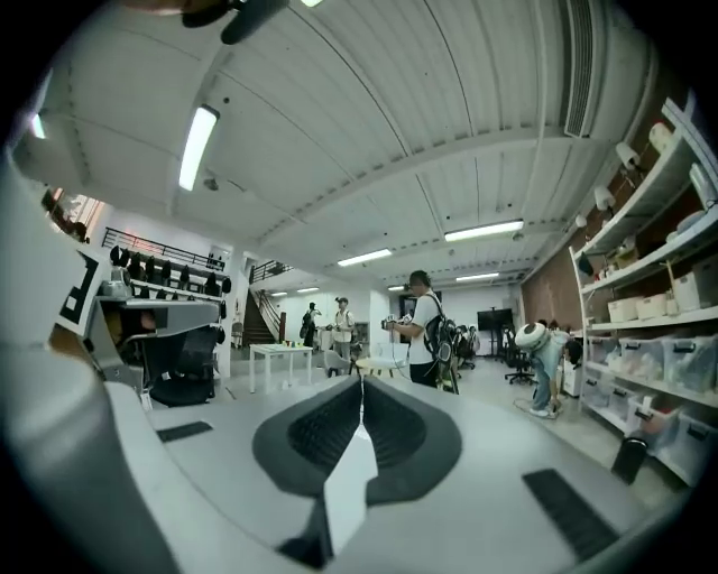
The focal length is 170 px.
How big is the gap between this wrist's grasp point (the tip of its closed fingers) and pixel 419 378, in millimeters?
1519

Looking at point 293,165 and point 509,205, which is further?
point 509,205

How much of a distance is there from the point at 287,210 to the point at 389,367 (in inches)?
107.19

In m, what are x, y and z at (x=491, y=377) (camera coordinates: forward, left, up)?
(2.908, -2.784, -1.832)

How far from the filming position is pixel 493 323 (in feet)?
15.242

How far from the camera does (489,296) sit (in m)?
4.683

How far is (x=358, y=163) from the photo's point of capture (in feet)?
5.544

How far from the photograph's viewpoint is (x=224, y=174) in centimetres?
159.7

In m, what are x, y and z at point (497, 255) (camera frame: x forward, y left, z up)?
(3.655, -3.479, 0.964)

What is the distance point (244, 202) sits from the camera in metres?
2.194

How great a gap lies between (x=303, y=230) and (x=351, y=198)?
145.0 centimetres

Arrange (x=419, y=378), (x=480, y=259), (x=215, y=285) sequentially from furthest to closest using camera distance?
(x=480, y=259) > (x=215, y=285) > (x=419, y=378)

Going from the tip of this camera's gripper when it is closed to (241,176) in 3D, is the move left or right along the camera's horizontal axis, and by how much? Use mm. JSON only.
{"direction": "left", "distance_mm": 1590}

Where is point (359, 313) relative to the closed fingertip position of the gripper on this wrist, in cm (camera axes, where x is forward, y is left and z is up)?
(468.7, 8.0, -54.8)

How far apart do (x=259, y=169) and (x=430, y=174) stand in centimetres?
212.5

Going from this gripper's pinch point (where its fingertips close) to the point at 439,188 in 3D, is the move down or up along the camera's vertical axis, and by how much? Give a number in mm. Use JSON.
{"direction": "up", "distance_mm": 1463}

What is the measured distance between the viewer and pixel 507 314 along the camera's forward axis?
4442 millimetres

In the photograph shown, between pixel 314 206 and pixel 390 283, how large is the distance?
345.9cm

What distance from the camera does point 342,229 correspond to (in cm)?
307.7

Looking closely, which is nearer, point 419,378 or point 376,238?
point 419,378

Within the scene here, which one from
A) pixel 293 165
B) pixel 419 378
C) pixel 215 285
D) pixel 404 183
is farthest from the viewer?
pixel 215 285

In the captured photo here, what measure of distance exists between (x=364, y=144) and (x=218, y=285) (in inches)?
116.65

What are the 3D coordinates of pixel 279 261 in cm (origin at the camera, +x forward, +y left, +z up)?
(374.3, 195.3, 72.2)

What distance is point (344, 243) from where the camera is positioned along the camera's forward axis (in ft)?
11.887

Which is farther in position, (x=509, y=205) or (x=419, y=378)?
(x=509, y=205)

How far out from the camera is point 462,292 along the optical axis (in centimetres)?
501.2

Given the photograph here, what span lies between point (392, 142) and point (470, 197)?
4.692 feet
